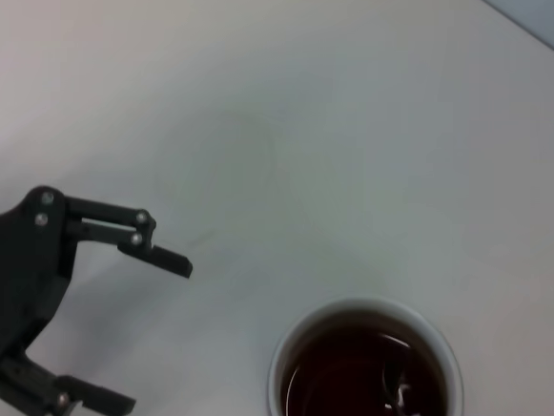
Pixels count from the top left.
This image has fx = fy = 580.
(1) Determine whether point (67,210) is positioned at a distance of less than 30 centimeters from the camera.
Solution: Yes.
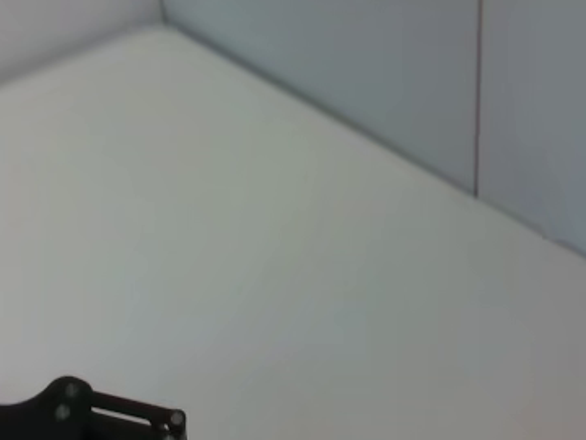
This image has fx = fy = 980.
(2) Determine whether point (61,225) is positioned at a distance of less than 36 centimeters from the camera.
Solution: No.
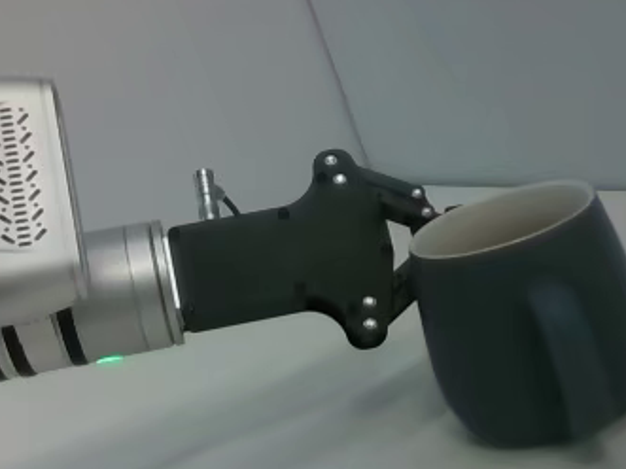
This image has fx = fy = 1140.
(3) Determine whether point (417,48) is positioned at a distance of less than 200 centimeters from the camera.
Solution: Yes.
